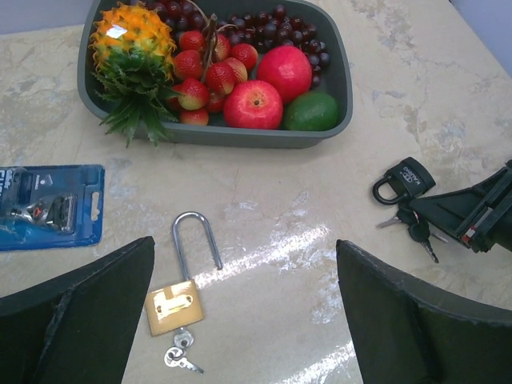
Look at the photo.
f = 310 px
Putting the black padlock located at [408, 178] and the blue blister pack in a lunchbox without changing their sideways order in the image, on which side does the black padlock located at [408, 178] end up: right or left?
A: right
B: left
A
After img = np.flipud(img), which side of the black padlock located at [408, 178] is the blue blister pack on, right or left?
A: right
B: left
B
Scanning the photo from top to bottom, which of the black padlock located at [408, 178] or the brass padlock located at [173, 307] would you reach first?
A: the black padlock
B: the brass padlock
A
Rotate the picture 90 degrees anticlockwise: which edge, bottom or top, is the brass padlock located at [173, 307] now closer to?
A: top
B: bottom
B
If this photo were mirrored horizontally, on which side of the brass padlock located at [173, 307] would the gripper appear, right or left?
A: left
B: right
A
